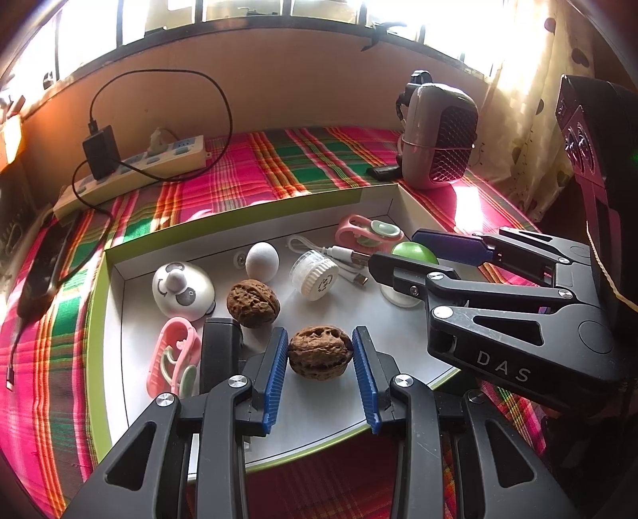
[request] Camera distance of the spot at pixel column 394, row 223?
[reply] About 214 mm.
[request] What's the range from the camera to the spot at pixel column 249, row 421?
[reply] About 64 mm.
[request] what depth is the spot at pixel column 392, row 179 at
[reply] About 283 mm.
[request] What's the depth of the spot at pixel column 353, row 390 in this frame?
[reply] About 122 mm.
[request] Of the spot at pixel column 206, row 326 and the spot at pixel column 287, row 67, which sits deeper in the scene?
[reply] The spot at pixel column 287, row 67.
